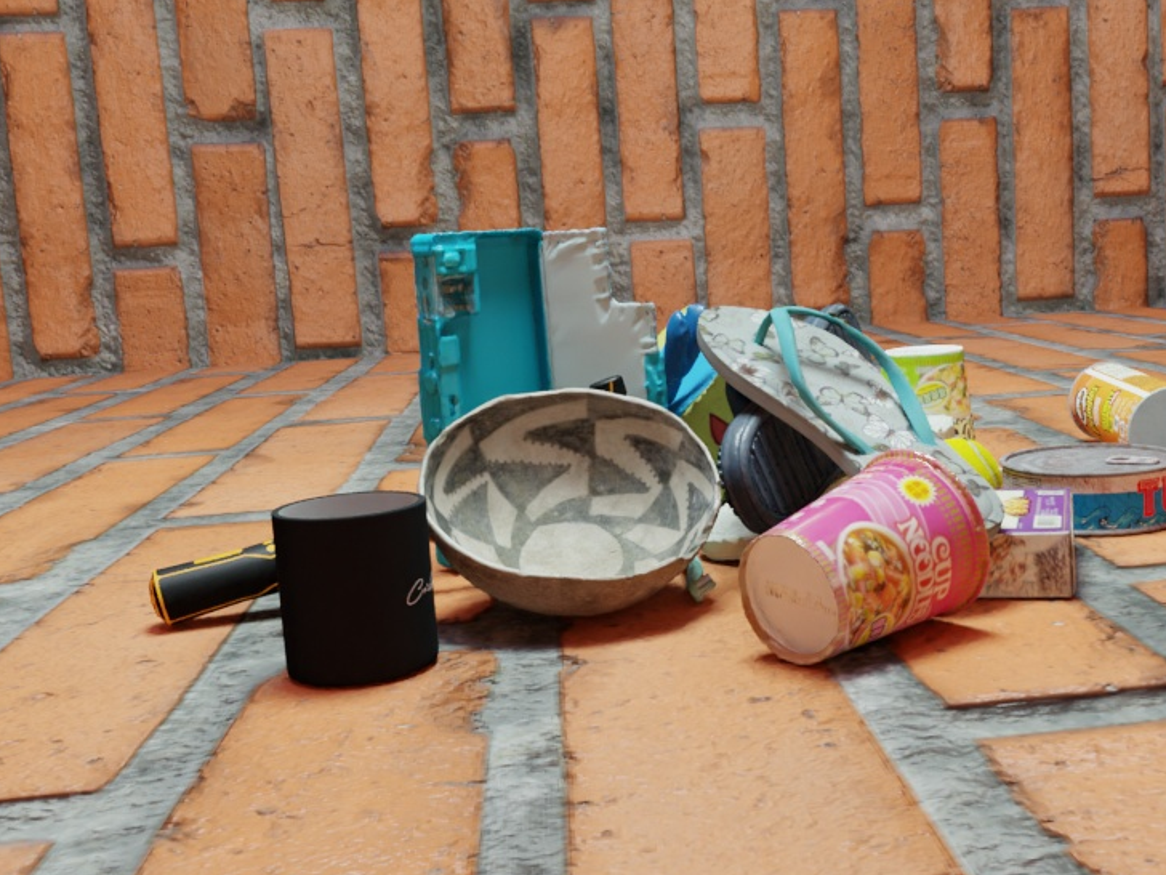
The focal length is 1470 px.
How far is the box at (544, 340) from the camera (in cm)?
100.8
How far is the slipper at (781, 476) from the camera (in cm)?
107.4
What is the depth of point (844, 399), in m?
0.878
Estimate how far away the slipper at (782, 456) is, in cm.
101.7
